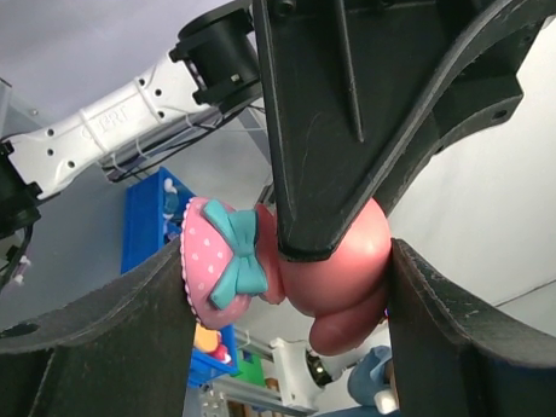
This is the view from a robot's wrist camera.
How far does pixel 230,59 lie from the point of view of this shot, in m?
0.460 metres
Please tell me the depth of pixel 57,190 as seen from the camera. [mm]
492 millimetres
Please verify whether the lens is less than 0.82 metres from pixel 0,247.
yes
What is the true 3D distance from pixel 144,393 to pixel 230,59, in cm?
40.8 centimetres
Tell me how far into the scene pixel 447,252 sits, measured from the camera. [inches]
51.9 inches
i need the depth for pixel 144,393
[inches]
3.8 inches
